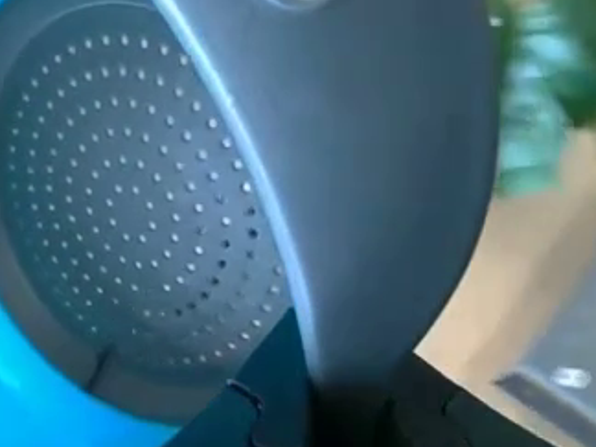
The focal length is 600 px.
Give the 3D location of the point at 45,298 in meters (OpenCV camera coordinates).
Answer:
(-0.079, 0.023, 0.180)

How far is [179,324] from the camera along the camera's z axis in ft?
0.540

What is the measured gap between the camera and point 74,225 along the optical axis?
0.170 m

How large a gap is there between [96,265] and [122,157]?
34mm

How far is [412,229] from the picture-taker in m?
0.073

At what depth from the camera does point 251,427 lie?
64 mm

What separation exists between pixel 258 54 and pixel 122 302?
0.120m

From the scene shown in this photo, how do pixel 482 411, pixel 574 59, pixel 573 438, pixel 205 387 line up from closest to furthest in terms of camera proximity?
1. pixel 482 411
2. pixel 205 387
3. pixel 574 59
4. pixel 573 438

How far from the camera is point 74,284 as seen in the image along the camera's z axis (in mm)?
175

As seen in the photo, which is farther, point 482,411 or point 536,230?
point 536,230

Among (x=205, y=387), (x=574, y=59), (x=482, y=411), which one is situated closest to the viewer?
(x=482, y=411)

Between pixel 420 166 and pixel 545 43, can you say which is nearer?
pixel 420 166

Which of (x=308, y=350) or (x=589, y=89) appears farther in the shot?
(x=589, y=89)

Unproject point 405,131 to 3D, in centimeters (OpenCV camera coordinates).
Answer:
(1.3, -1.1, 7.1)

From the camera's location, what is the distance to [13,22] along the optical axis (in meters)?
0.156

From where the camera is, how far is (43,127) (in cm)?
16.5

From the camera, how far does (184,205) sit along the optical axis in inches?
6.10

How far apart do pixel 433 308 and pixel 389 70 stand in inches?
1.16

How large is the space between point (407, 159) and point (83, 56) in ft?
0.372

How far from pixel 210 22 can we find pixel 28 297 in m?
0.144

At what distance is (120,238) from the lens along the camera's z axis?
0.165m

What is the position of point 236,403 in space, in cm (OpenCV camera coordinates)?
(-0.7, 2.1, 7.0)

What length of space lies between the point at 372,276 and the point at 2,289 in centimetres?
15.0
